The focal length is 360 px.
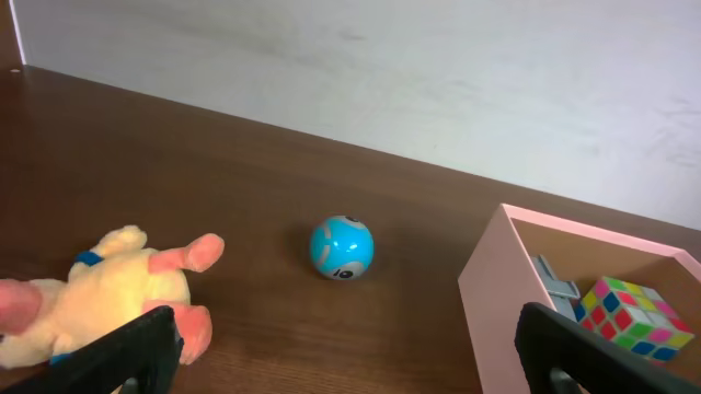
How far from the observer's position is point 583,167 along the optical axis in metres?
0.629

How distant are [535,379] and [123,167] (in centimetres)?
45.6

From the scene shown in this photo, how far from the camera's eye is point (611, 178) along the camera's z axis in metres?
0.636

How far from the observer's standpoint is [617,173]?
630 mm

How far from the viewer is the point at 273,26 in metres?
0.534

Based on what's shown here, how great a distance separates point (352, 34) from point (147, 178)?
1.144ft

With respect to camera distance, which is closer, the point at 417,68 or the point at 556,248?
the point at 556,248

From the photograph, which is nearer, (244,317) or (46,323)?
(46,323)

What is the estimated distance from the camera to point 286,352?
26.7cm

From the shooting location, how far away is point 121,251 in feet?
0.801

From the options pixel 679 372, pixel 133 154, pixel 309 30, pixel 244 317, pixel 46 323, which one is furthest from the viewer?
pixel 309 30

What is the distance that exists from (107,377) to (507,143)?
2.107ft

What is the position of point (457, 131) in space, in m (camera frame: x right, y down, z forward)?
(0.179, -0.113, 0.605)

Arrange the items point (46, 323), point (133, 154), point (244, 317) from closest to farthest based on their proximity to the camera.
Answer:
point (46, 323) < point (244, 317) < point (133, 154)

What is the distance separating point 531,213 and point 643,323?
0.128 meters

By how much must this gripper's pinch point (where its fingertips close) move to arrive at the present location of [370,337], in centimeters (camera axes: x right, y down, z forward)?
(1.7, 8.3, 20.1)

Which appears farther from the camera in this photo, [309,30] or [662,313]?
[309,30]

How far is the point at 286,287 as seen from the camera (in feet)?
1.053

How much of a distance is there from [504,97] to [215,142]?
45.4 cm

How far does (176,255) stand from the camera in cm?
21.7

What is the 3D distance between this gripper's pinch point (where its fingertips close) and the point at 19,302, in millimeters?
206

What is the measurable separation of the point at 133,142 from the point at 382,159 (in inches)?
14.47

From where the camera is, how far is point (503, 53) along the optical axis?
53.5 centimetres

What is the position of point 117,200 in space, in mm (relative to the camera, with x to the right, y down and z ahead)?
(-241, 3, 362)

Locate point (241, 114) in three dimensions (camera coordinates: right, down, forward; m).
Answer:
(-0.189, -0.143, 0.607)

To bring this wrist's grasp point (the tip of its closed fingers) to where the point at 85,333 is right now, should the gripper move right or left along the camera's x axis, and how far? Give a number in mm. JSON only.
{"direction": "left", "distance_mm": 152}

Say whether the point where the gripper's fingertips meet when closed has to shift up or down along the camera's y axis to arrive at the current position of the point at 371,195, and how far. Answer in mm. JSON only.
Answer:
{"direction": "up", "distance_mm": 37}
